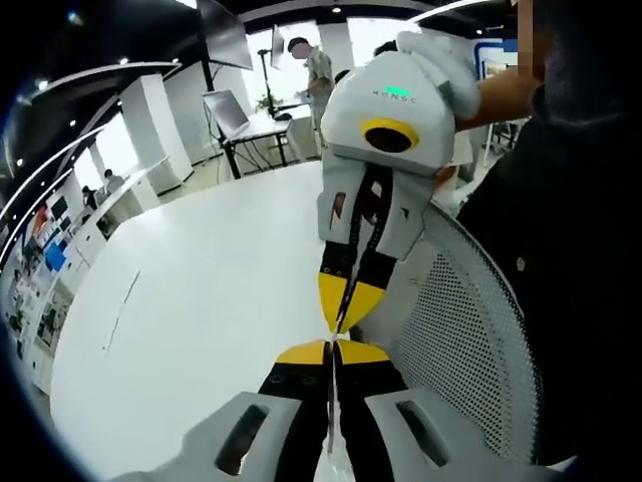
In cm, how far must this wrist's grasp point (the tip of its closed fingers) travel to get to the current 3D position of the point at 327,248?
5.0

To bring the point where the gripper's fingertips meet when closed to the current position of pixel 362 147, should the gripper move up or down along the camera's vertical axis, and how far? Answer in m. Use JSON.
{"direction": "up", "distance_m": 0.104}

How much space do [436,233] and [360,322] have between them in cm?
17.0

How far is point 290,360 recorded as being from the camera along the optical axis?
83mm

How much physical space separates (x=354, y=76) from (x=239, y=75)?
4636mm

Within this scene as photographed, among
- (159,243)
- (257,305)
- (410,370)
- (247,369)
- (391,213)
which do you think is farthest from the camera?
(159,243)

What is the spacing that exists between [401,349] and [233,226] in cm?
47.8

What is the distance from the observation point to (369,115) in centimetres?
8.0

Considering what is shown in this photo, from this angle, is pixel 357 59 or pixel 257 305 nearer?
pixel 257 305

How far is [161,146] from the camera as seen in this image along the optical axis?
9.155 ft

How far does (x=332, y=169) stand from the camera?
5.43 inches

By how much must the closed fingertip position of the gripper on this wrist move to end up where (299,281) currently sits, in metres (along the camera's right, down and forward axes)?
(-0.045, 0.017, 0.234)

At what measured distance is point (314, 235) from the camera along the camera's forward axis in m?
0.44

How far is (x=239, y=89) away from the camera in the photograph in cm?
314.6

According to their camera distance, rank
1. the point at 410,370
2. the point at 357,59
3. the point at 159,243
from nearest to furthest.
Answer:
the point at 410,370
the point at 159,243
the point at 357,59

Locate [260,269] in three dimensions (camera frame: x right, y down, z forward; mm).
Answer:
(-128, 52, 392)

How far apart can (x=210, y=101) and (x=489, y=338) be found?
1012 millimetres

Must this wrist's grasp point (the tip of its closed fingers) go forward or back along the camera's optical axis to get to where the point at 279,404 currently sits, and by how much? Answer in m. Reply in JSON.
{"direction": "back", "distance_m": 0.072}

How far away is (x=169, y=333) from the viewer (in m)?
0.29

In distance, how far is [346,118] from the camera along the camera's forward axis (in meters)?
0.09

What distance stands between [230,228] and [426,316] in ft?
1.61

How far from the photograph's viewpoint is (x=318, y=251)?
405mm

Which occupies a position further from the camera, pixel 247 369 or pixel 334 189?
pixel 247 369

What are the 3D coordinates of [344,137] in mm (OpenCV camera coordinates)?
(9, -57, 105)

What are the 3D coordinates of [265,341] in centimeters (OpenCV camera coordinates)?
(-9.2, 14.7, 28.1)

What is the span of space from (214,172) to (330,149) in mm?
4037
